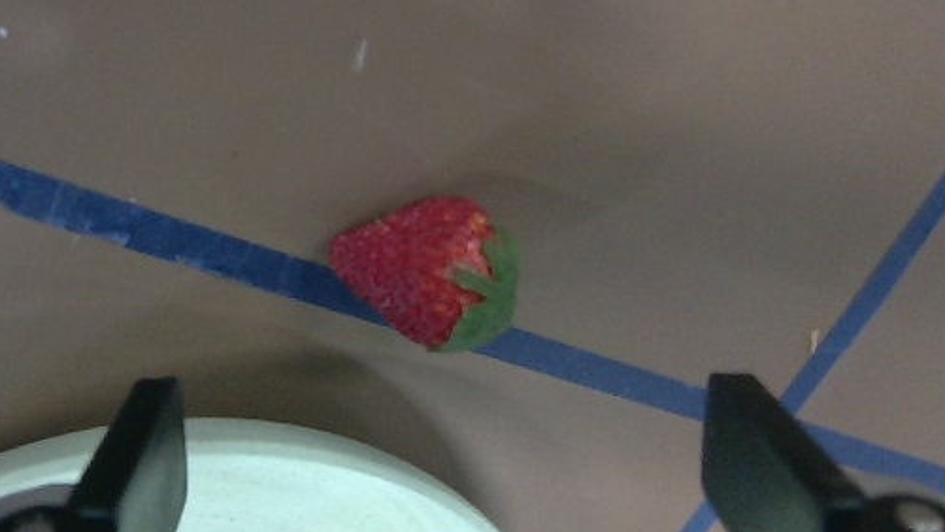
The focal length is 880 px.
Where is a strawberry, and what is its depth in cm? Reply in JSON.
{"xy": [427, 272], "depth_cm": 16.7}
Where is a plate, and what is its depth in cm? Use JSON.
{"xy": [310, 527], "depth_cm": 20.9}
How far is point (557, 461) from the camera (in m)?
0.234
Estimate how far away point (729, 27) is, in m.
0.191
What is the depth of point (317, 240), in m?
0.187
